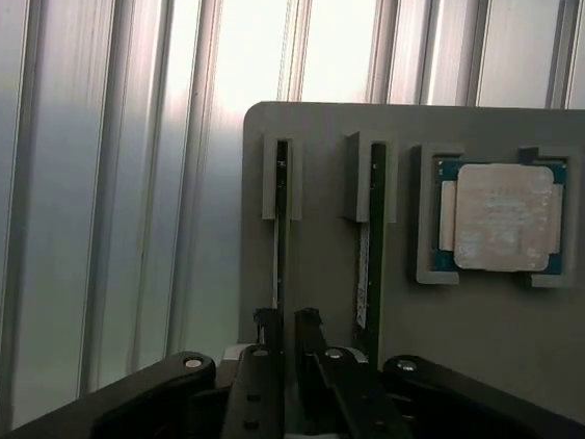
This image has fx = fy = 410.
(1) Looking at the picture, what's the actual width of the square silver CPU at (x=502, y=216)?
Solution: 4.3 cm or so.
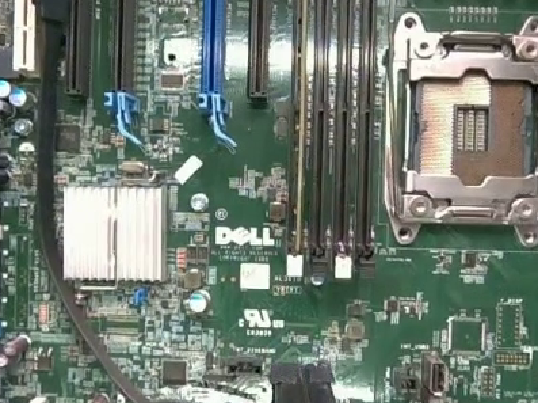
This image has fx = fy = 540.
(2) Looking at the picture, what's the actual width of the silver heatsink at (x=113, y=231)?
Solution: 4.6 cm or so.
